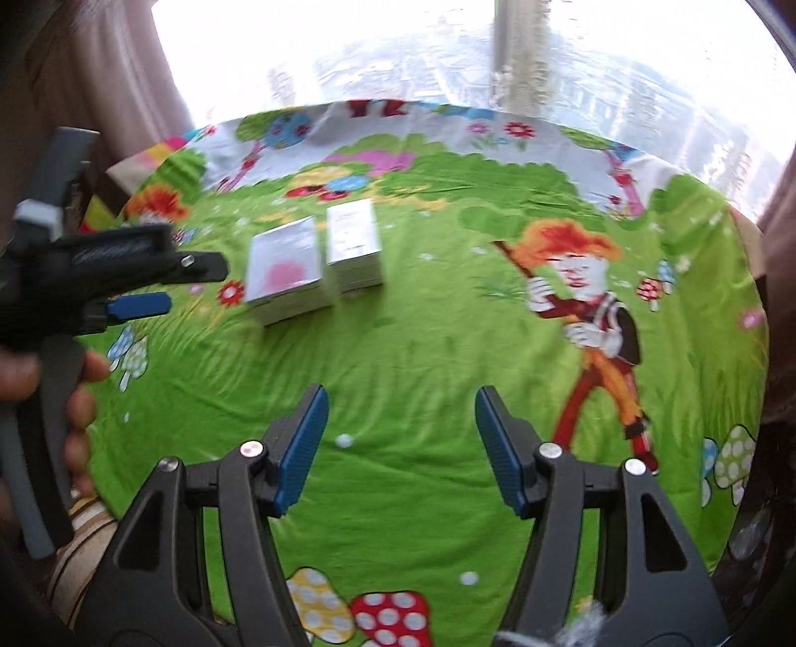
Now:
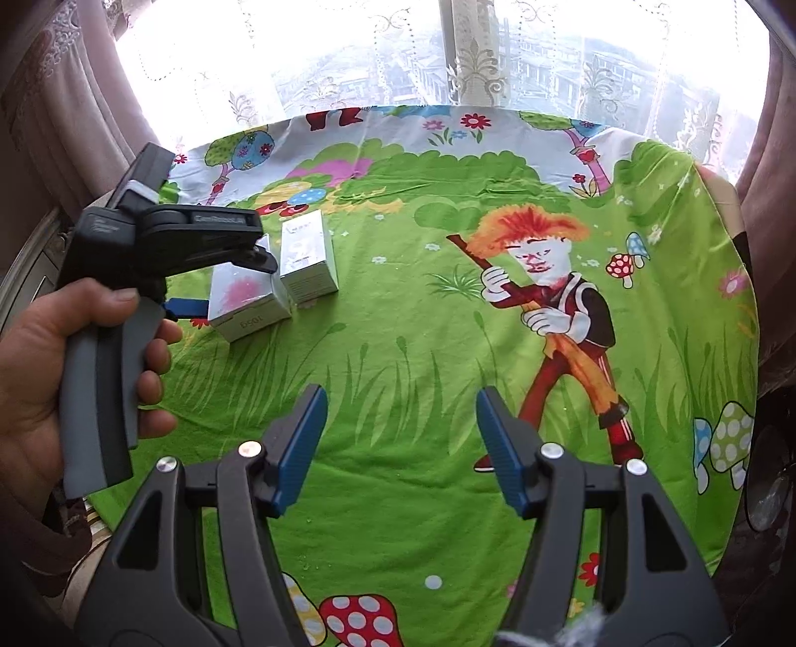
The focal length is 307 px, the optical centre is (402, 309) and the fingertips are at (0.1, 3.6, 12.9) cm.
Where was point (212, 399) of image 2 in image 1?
[242, 384]
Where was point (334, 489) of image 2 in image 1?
[376, 486]
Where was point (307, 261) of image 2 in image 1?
[360, 250]
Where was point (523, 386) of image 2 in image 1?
[562, 394]
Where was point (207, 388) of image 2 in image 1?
[236, 371]
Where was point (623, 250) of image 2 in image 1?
[652, 275]
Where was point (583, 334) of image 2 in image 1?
[615, 351]
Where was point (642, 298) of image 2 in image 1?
[667, 323]
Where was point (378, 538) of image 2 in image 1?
[417, 536]
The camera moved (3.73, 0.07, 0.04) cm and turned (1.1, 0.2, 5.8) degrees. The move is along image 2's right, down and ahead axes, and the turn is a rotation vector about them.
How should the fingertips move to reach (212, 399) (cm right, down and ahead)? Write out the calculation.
In image 1: (242, 384)
Lens distortion: too large to triangulate
Depth ≈ 21.1 cm
Right of the camera ≈ -15.8 cm
Down from the camera ≈ 7.5 cm
From the fingertips = (right, down, depth) - fingertips = (-15.8, 7.5, 21.1) - (0.1, 3.6, 12.9) = (-15.9, 3.9, 8.2) cm
If I closed now, would that point be between the fingertips? no
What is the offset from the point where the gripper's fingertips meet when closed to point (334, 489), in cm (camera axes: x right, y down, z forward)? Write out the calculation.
In image 1: (376, 486)
Lens distortion: too large to triangulate
Depth ≈ 16.5 cm
Right of the camera ≈ -4.3 cm
Down from the camera ≈ 11.3 cm
From the fingertips = (right, down, depth) - fingertips = (-4.3, 11.3, 16.5) - (0.1, 3.6, 12.9) = (-4.4, 7.7, 3.6) cm
If I closed now, would that point be between the fingertips? no
